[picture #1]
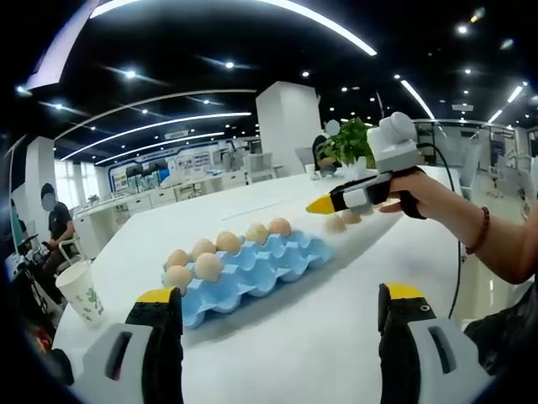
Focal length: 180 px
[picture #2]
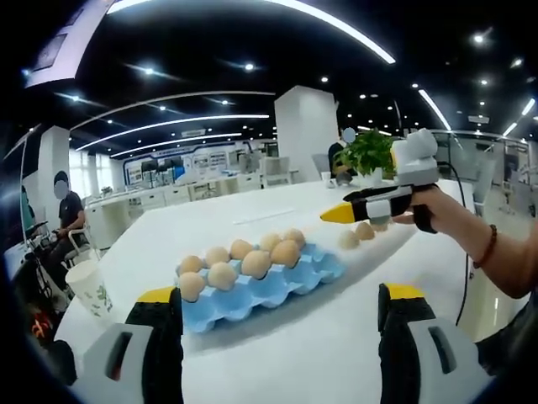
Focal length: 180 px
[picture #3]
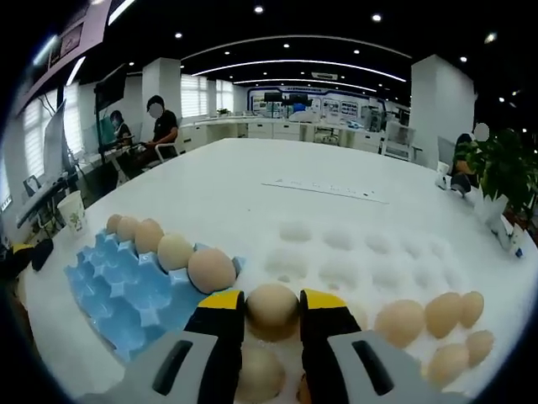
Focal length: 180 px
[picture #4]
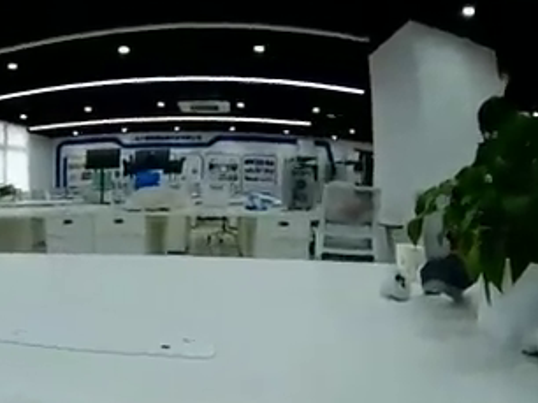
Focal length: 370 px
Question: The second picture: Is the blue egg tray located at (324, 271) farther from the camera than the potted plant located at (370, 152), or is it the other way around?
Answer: potted plant

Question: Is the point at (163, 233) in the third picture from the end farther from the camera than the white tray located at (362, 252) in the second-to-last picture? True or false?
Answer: True.

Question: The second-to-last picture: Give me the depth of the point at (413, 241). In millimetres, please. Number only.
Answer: 179

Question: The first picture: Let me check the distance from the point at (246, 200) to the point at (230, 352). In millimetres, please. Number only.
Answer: 655

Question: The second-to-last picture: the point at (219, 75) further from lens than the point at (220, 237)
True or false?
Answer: True.

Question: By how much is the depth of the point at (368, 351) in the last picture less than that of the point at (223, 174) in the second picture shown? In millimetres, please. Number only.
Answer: 3057

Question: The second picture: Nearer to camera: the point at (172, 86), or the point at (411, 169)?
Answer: point at (411, 169)

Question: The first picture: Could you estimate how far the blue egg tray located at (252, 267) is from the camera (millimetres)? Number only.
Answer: 216

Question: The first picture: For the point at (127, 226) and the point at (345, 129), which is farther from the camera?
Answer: point at (345, 129)

